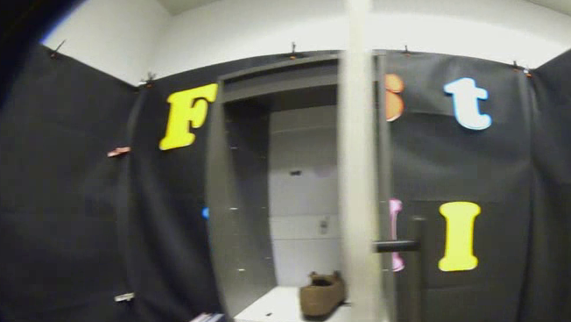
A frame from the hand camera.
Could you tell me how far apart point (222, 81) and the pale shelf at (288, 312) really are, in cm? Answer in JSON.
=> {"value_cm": 63.4}
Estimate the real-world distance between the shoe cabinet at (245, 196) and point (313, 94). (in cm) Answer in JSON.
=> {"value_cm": 33.2}
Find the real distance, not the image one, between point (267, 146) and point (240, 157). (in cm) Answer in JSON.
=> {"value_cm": 17.9}
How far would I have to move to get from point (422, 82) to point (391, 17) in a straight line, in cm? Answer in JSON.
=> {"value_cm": 46.1}
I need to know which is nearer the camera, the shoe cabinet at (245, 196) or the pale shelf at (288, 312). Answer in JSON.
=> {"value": "pale shelf"}
